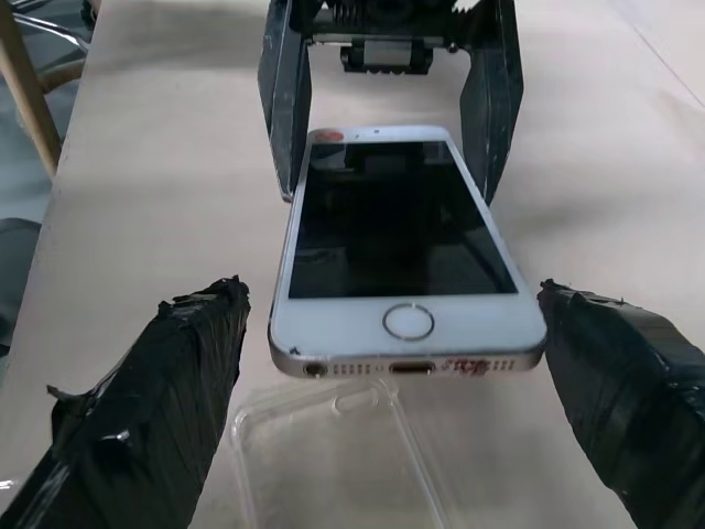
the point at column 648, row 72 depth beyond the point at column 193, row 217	8 cm
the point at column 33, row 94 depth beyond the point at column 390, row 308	72 cm
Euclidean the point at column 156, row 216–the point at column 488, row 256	15 cm
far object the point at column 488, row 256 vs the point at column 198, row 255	The point at column 198, row 255
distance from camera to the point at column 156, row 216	19 cm
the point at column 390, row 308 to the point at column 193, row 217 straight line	13 cm
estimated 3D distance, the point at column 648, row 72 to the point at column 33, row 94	98 cm
